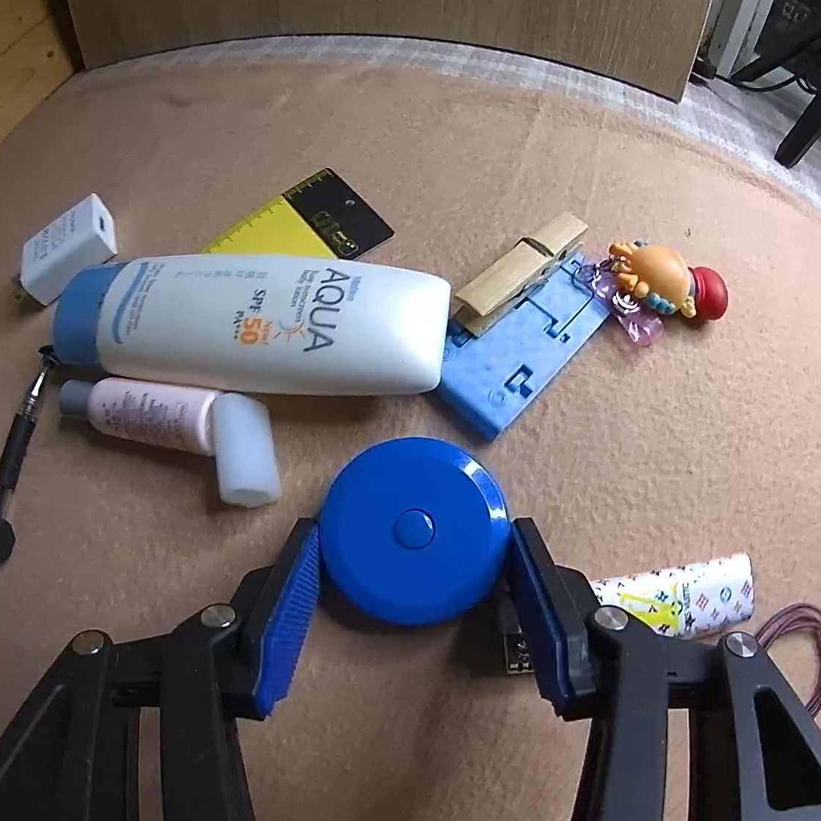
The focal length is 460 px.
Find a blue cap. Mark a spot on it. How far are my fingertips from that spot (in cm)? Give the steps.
Where the fingertips would meet: pixel (415, 536), depth ≈ 12.9 cm
Blue cap: pixel (412, 521), depth ≈ 11.2 cm
Ahead = object depth - fingertip depth = 11.2 - 12.9 = -1.7 cm
Right of the fingertips ≈ -0.1 cm
Down from the fingertips ≈ -0.9 cm
Total distance = √(ahead² + right² + down²) = √((-1.7)² + (-0.1)² + (-0.9)²) = 1.9 cm
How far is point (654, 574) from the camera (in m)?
0.110
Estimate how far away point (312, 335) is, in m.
0.120
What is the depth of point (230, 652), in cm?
6.9
